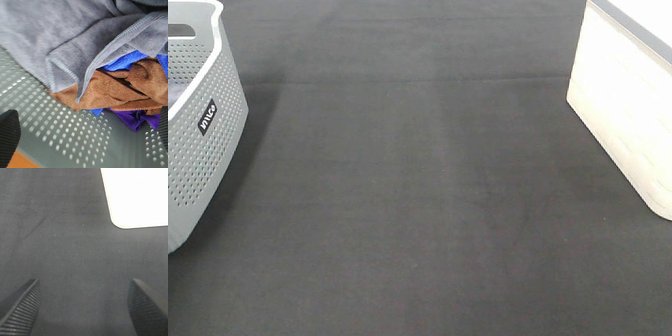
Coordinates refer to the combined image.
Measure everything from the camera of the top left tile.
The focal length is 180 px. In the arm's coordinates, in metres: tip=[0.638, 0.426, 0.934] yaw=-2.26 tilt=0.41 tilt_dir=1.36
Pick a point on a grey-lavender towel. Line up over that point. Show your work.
Grey-lavender towel: pixel (63, 32)
Going straight down, the gripper lands at: (123, 50)
Gap right in the image ≈ -0.089 m
Gap up in the image ≈ 0.009 m
Image right, in the arm's axes = (cos(yaw), sin(yaw)) = (cos(-2.26), sin(-2.26)) = (-0.636, -0.772)
Image up, in the arm's axes = (-sin(yaw), cos(yaw)) = (0.772, -0.636)
Move = gap right × image right + gap up × image up = -0.089 × (-0.636, -0.772) + 0.009 × (0.772, -0.636) = (0.064, 0.063) m
Goal = tip + move = (0.638, 0.426) + (0.064, 0.063) = (0.702, 0.489) m
Distance to move = √(0.064² + 0.063²) = 0.090 m
Lined up before moving (within 0.02 m)? 0.090 ≥ 0.02, so no
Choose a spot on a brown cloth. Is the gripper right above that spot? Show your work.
Brown cloth: pixel (117, 89)
Going straight down, the gripper lands at: (123, 50)
Gap right in the image ≈ -0.003 m
Gap up in the image ≈ -0.071 m
Image right, in the arm's axes = (cos(yaw), sin(yaw)) = (cos(-2.26), sin(-2.26)) = (-0.636, -0.772)
Image up, in the arm's axes = (-sin(yaw), cos(yaw)) = (0.772, -0.636)
Move = gap right × image right + gap up × image up = -0.003 × (-0.636, -0.772) + (-0.071) × (0.772, -0.636) = (-0.053, 0.047) m
Goal = tip + move = (0.638, 0.426) + (-0.053, 0.047) = (0.585, 0.473) m
Distance to move = √((-0.053)² + 0.047²) = 0.071 m
Lined up (within 0.02 m)? 0.071 ≥ 0.02, so no
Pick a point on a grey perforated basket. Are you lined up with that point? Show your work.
Grey perforated basket: pixel (63, 139)
Going straight down, the gripper lands at: (123, 50)
Gap right in the image ≈ -0.058 m
Gap up in the image ≈ -0.122 m
Image right, in the arm's axes = (cos(yaw), sin(yaw)) = (cos(-2.26), sin(-2.26)) = (-0.636, -0.772)
Image up, in the arm's axes = (-sin(yaw), cos(yaw)) = (0.772, -0.636)
Move = gap right × image right + gap up × image up = -0.058 × (-0.636, -0.772) + (-0.122) × (0.772, -0.636) = (-0.057, 0.122) m
Goal = tip + move = (0.638, 0.426) + (-0.057, 0.122) = (0.581, 0.548) m
Distance to move = √((-0.057)² + 0.122²) = 0.135 m
Lined up (within 0.02 m)? 0.135 ≥ 0.02, so no
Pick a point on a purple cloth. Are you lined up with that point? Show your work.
Purple cloth: pixel (135, 119)
Going straight down, the gripper lands at: (123, 50)
Gap right in the image ≈ 0.033 m
Gap up in the image ≈ -0.134 m
Image right, in the arm's axes = (cos(yaw), sin(yaw)) = (cos(-2.26), sin(-2.26)) = (-0.636, -0.772)
Image up, in the arm's axes = (-sin(yaw), cos(yaw)) = (0.772, -0.636)
Move = gap right × image right + gap up × image up = 0.033 × (-0.636, -0.772) + (-0.134) × (0.772, -0.636) = (-0.124, 0.060) m
Goal = tip + move = (0.638, 0.426) + (-0.124, 0.060) = (0.514, 0.486) m
Distance to move = √((-0.124)² + 0.060²) = 0.138 m
Lined up (within 0.02 m)? 0.138 ≥ 0.02, so no
